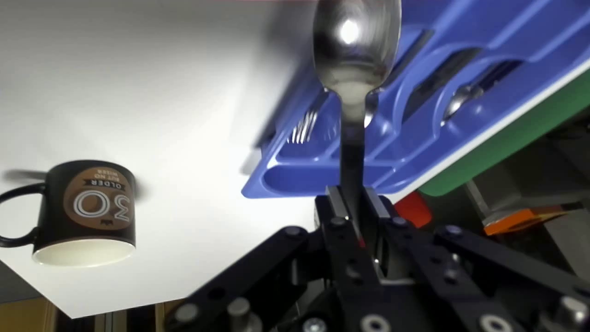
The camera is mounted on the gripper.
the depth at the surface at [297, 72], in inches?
That's 11.7 inches.
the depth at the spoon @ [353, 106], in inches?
That's 6.1 inches.
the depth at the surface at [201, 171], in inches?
That's 16.1 inches.
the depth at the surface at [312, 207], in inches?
That's 24.7 inches.
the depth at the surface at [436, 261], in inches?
That's 3.7 inches.
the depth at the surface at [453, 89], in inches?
That's 14.5 inches.
